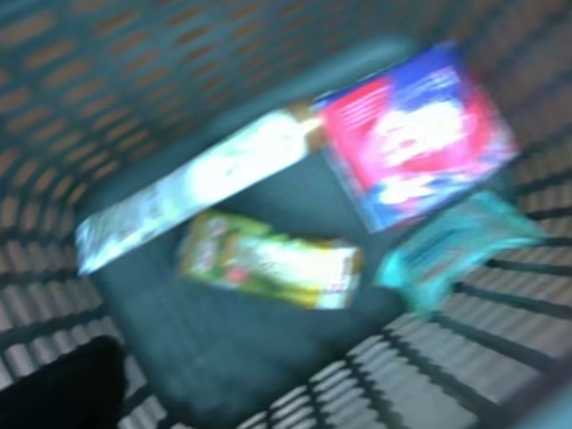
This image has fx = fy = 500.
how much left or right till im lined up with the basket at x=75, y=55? 15.1 cm to the left
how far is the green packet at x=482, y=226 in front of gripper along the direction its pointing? 28.9 cm
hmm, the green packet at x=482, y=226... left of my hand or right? right
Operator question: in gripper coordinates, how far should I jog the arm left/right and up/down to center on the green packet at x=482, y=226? 10.5 cm to the right, 13.9 cm down
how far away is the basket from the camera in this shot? 26.3 cm
